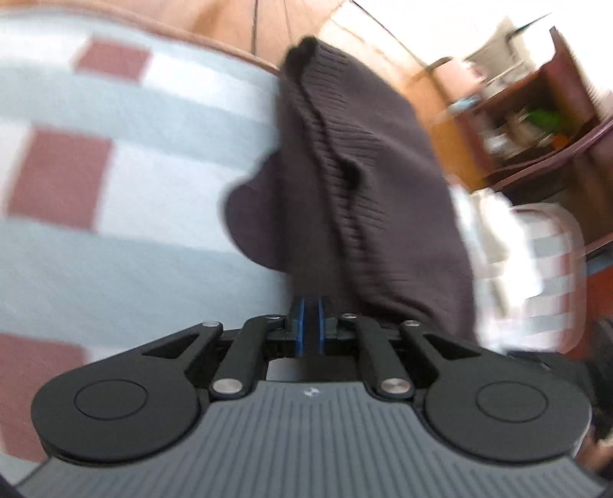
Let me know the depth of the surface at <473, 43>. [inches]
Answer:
About 43.7 in.
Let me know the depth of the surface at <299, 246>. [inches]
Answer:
About 7.9 in.
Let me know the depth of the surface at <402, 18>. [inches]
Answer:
About 39.7 in.
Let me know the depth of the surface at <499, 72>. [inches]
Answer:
About 45.1 in.
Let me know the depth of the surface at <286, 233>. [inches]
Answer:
About 8.2 in.
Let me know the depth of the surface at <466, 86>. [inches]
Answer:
About 44.7 in.
